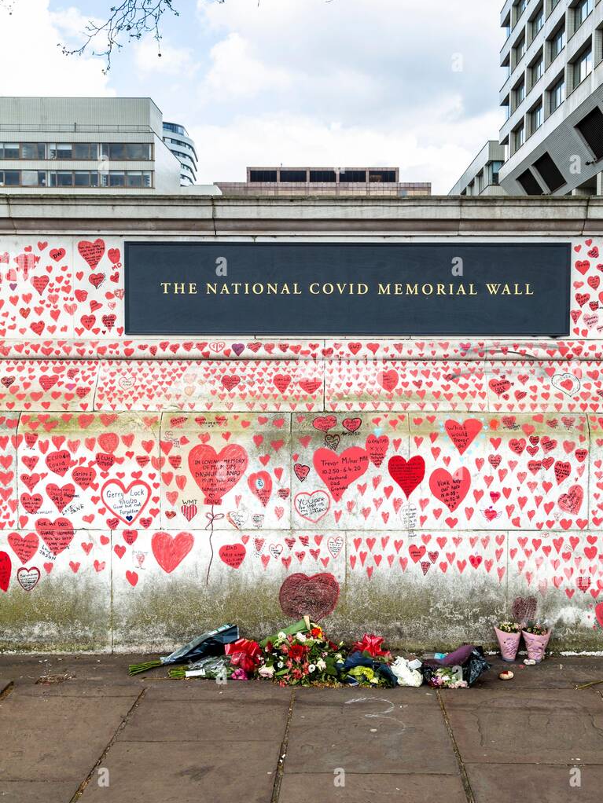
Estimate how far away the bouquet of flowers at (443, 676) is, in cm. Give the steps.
Opposite edges: (425, 681), (466, 681)
Actual span ≈ 32.6 cm
Span in the image = 466 - 425 = 41 px
Focal length ≈ 660 px
Depth = focal length × actual span / span in the image = 660 × 32.6 / 41 = 524.8 cm
